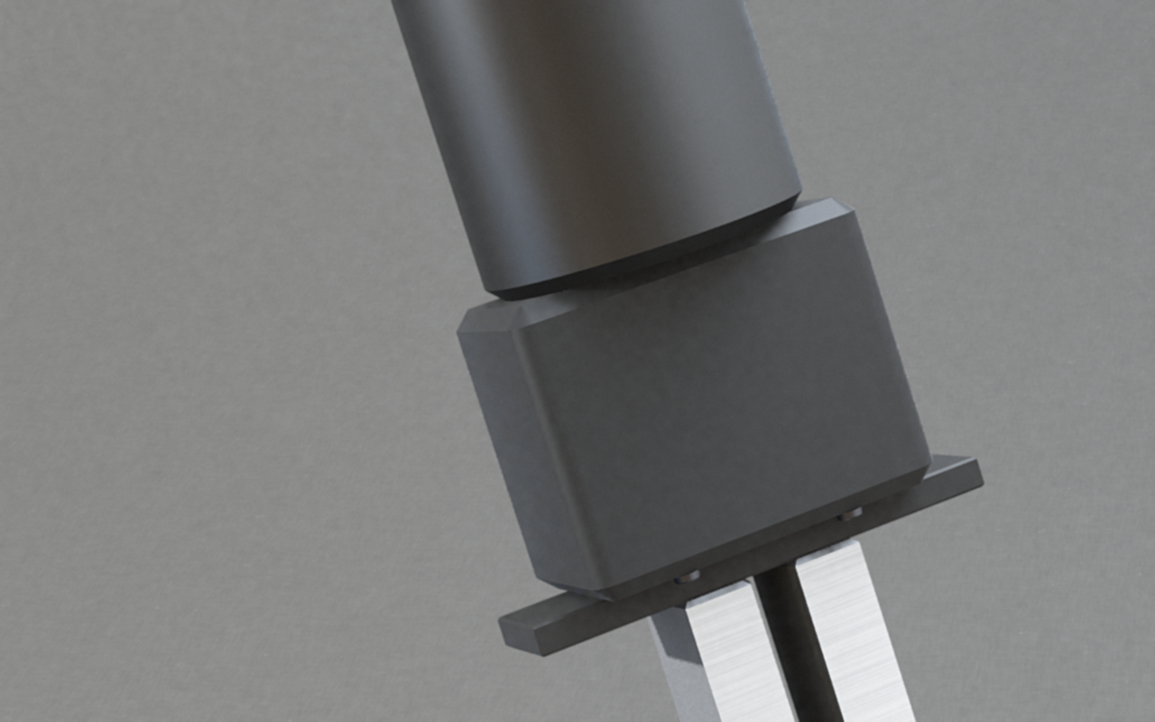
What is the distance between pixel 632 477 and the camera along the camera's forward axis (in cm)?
54.9

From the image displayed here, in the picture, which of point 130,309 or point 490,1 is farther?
point 130,309

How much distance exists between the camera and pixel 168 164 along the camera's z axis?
3966mm

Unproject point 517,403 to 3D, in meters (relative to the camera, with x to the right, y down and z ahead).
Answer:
(-0.011, 0.008, 0.554)

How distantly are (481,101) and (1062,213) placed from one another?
9.972 ft

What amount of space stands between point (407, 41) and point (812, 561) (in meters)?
0.12

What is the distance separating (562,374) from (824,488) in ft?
0.18

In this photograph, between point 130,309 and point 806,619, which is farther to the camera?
point 130,309

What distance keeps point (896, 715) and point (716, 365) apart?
7.7 centimetres

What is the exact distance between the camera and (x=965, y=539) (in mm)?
2812

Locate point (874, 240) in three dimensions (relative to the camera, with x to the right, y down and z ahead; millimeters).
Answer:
(341, -138, 3502)

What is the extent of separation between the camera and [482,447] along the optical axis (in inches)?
121.63

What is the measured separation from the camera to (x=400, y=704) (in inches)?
103.49

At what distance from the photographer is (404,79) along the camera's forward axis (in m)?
4.20

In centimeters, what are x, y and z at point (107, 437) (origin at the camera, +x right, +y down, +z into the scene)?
(-49.1, 8.0, 319.6)

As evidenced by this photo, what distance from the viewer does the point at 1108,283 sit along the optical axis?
3.33 meters

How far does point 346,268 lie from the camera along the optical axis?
3573 millimetres

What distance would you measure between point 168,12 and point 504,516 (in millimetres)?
1872

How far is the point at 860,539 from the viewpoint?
2.83 metres

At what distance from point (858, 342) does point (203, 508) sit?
2.50 m

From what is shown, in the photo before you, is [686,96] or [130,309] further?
[130,309]
